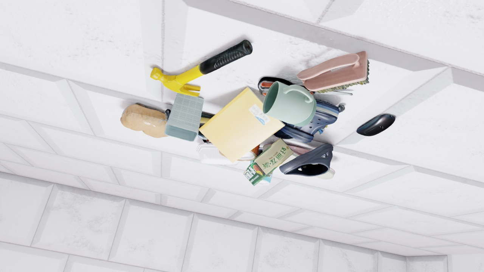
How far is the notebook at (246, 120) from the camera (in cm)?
95.6
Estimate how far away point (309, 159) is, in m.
1.028
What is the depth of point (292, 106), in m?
0.766
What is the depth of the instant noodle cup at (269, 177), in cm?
129.9
